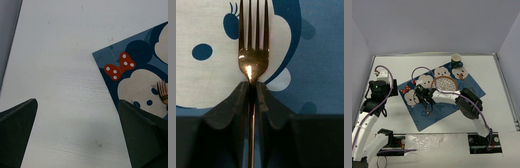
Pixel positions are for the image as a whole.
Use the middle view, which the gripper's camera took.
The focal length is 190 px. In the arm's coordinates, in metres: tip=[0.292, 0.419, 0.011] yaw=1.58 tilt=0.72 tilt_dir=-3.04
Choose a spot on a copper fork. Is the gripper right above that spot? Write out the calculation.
Copper fork: pixel (253, 58)
Spot straight below the gripper: (251, 85)
Offset right in the image ≈ 0.002 m
Offset up in the image ≈ 0.023 m
Image right, in the arm's axes = (cos(yaw), sin(yaw)) = (cos(1.58), sin(1.58)) = (-0.009, 1.000)
Image up, in the arm's axes = (-sin(yaw), cos(yaw)) = (-1.000, -0.009)
Move = offset right × image right + offset up × image up = 0.002 × (-0.009, 1.000) + 0.023 × (-1.000, -0.009) = (-0.023, 0.002) m
Goal = tip + move = (0.292, 0.419) + (-0.023, 0.002) = (0.269, 0.421) m
Length of the move = √((-0.023)² + 0.002²) = 0.023 m
Lined up (within 0.02 m)? 0.023 ≥ 0.02, so no
